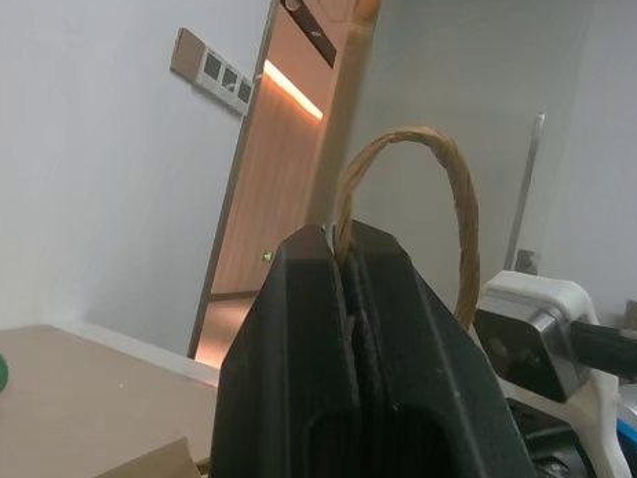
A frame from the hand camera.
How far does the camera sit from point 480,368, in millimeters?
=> 67 millimeters
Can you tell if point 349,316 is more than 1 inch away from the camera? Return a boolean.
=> True
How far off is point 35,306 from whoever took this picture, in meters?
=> 0.85 meters
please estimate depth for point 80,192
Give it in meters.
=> 0.89 meters
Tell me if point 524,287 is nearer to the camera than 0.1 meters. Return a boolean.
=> False
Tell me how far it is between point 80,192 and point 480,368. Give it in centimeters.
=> 92 centimeters
